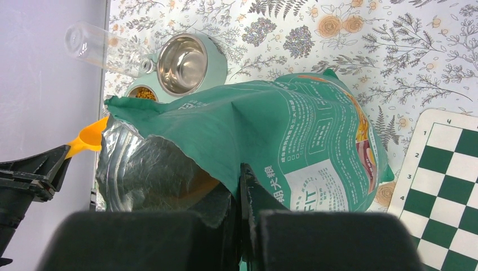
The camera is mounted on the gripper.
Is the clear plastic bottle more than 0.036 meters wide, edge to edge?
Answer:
Yes.
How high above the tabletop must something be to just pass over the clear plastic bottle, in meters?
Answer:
0.217
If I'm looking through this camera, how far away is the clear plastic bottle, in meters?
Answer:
0.407
